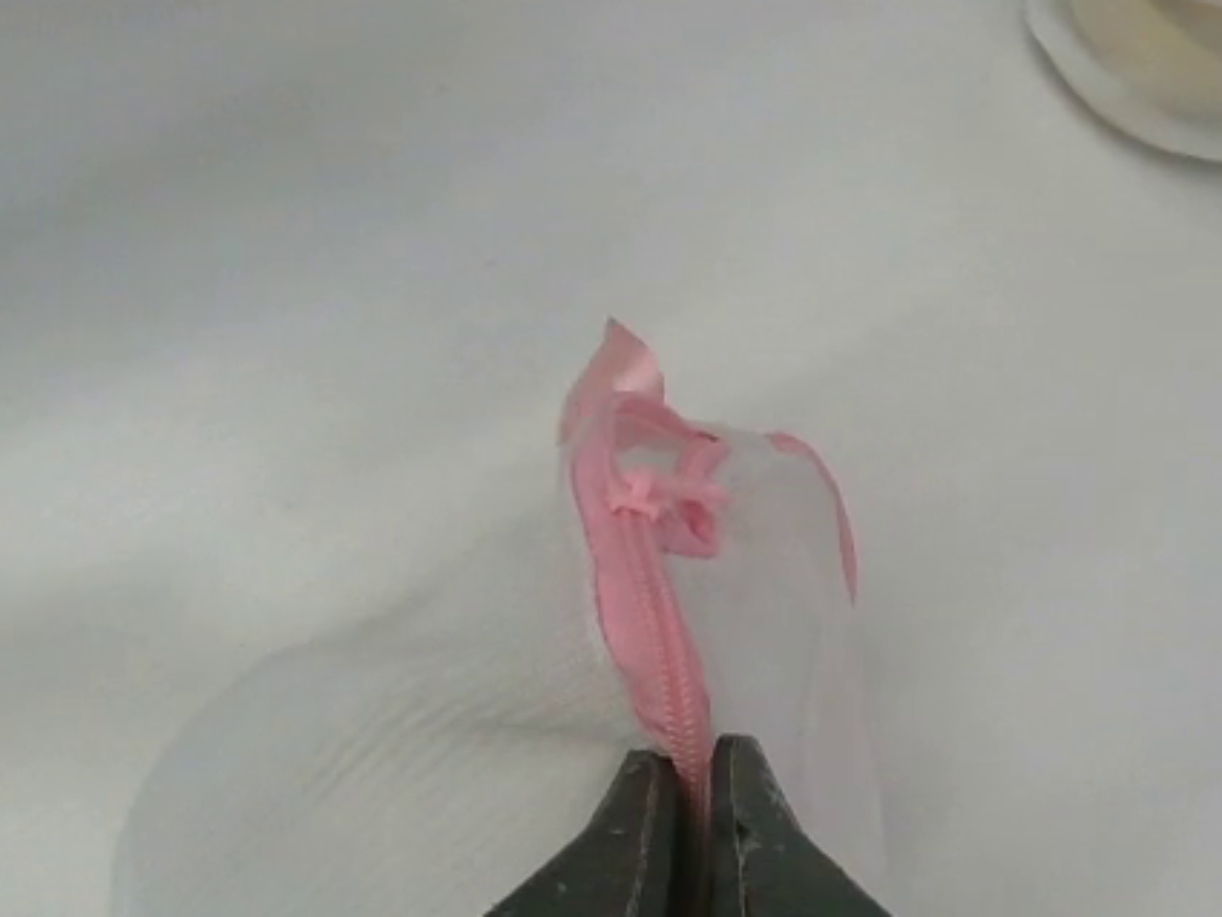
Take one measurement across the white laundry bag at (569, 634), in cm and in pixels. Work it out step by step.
Real size ≈ 20.8 cm
Edge pixels: (215, 701), (856, 580)
Apparent size = √((856 − 215)² + (701 − 580)²) = 652 px
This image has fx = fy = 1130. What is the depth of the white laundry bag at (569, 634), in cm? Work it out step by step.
Distance = focal length × real size ÷ apparent size = 1130 × 20.8 ÷ 652 = 36.0 cm
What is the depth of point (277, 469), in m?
0.38
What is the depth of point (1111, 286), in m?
0.45
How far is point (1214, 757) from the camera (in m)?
0.38
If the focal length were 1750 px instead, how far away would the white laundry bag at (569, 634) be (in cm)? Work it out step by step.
Distance = focal length × real size ÷ apparent size = 1750 × 20.8 ÷ 652 = 55.8 cm
